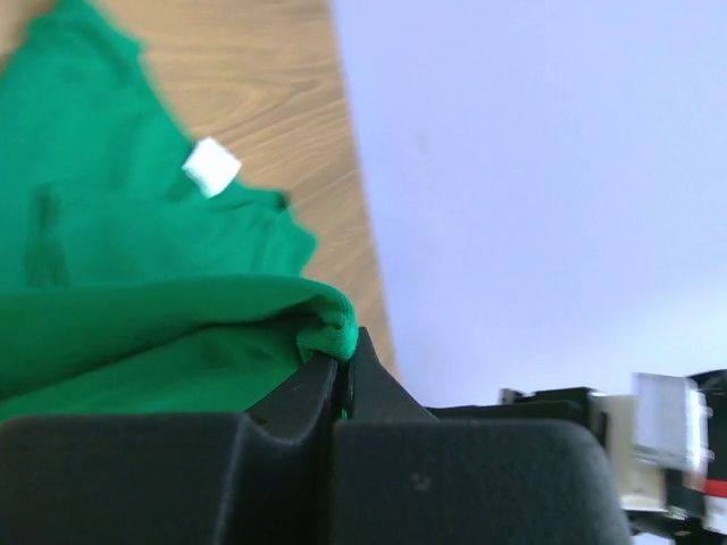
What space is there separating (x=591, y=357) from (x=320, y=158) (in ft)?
1.48

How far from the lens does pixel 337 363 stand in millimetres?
108

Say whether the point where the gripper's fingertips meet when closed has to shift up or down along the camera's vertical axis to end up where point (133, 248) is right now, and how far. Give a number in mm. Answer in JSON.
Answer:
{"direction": "up", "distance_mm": 34}

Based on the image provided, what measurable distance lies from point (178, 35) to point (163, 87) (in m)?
0.04

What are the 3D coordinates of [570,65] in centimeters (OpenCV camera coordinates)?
(22.4, -23.5, 48.3)

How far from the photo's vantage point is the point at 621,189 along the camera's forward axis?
0.52 meters

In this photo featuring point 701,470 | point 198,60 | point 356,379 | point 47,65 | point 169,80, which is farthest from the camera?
point 198,60

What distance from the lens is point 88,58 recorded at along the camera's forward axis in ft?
0.78

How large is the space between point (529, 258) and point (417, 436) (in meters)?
0.59

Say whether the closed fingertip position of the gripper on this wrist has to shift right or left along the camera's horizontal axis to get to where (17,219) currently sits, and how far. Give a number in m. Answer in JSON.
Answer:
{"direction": "left", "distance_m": 0.158}

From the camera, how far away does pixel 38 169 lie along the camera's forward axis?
8.43 inches

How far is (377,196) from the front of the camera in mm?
612

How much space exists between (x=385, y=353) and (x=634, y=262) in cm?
34.6

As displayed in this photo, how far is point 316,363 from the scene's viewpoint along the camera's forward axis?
0.11 metres

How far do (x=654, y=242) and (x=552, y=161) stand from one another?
15.5 centimetres

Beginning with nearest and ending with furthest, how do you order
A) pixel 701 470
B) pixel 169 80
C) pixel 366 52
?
pixel 701 470 → pixel 169 80 → pixel 366 52

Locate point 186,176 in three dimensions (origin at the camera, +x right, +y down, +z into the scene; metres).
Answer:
(-0.123, -0.070, 0.303)

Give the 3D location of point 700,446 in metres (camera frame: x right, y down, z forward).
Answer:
(0.147, 0.074, 0.194)

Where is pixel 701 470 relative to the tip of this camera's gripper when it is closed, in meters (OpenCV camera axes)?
(0.154, 0.069, 0.046)

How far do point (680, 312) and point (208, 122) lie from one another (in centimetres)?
57.6

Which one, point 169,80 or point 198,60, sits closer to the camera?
point 169,80

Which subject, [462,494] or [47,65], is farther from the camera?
[47,65]

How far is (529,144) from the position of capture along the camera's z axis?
53.1 cm

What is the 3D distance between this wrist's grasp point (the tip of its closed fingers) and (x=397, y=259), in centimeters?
49.8

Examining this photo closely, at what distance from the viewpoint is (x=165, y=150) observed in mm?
286

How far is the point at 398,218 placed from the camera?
2.031 feet

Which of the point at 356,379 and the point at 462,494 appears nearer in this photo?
the point at 462,494
